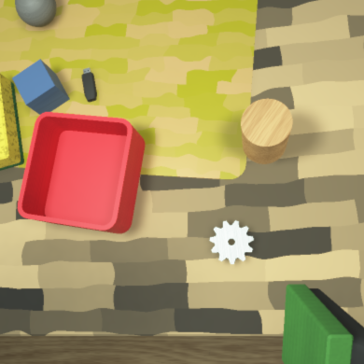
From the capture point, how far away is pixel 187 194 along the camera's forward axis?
38.7 centimetres

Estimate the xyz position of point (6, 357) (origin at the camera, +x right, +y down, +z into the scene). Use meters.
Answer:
(-0.512, 0.512, 1.146)

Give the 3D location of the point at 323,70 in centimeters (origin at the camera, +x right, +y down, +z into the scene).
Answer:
(13.2, -10.4, 38.9)

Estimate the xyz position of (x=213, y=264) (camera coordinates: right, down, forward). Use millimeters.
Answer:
(28, 75, 371)

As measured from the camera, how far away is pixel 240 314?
0.359 meters

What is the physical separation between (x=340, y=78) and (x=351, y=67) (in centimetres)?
1.3

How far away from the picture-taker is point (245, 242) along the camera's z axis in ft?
1.184

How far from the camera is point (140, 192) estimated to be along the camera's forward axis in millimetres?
395

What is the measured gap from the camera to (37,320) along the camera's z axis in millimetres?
388

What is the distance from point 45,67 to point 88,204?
0.144 meters

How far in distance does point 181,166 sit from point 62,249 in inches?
5.68

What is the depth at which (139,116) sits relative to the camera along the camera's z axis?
41.0cm

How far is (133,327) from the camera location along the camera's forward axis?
1.219ft

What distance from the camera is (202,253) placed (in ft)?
1.228

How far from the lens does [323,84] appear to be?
1.268ft
